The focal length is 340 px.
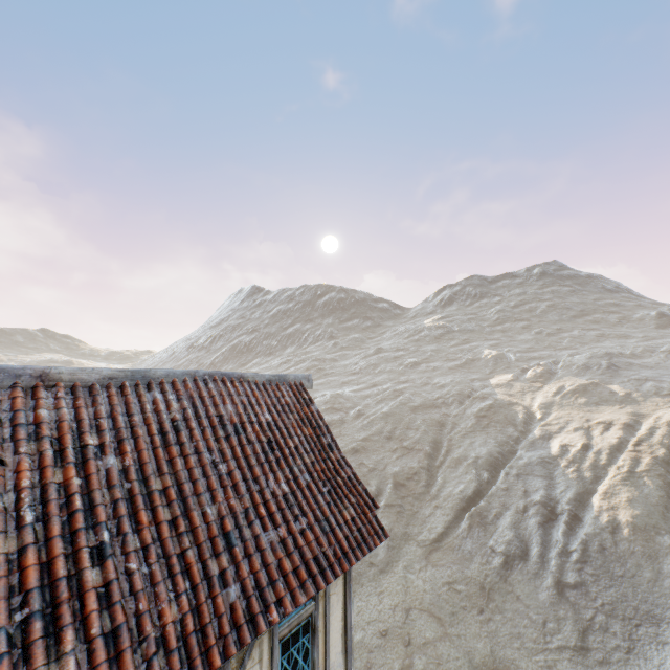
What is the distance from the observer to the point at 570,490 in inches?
961

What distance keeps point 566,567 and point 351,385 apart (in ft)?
127

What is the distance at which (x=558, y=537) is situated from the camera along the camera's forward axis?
21125mm

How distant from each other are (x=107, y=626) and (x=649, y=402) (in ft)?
151

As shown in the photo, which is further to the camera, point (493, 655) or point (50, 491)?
point (493, 655)

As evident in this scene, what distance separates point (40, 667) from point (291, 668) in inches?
132

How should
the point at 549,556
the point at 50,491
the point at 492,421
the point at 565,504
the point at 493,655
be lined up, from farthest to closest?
the point at 492,421 > the point at 565,504 > the point at 549,556 > the point at 493,655 > the point at 50,491

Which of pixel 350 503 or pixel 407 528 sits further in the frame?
pixel 407 528

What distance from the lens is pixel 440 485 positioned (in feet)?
93.1

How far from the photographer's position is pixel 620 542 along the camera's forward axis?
19.8m

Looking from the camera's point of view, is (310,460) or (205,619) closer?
(205,619)

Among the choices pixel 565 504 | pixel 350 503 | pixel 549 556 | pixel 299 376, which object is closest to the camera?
pixel 350 503

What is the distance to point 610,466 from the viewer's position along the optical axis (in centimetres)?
2589

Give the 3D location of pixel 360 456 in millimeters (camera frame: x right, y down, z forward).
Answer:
(2567, 12207, 33531)

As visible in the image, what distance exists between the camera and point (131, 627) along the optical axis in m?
3.22

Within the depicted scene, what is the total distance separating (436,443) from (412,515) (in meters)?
9.91

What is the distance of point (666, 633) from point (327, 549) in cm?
2168

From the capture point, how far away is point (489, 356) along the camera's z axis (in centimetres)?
5656

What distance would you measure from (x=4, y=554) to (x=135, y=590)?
1206 millimetres

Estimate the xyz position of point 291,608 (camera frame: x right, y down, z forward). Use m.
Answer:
(-0.55, 3.48, 4.26)

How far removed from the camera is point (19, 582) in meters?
2.99

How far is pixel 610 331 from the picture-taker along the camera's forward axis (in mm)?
62438

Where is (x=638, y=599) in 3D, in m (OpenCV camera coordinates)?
(15.59, 13.60, 17.23)
